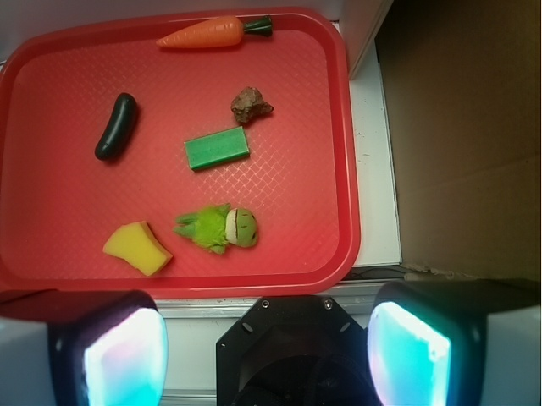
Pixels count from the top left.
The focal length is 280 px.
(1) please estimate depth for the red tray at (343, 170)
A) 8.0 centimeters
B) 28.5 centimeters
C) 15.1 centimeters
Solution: B) 28.5 centimeters
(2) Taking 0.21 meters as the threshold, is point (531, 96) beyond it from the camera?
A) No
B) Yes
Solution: A) No
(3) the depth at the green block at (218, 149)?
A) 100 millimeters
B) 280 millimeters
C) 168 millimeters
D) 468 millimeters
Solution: B) 280 millimeters
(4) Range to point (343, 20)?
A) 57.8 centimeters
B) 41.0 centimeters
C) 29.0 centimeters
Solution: C) 29.0 centimeters
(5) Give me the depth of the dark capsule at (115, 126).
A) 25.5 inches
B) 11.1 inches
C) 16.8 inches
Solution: B) 11.1 inches
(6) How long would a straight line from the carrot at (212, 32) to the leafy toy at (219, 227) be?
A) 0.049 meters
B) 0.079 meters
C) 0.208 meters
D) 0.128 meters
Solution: C) 0.208 meters
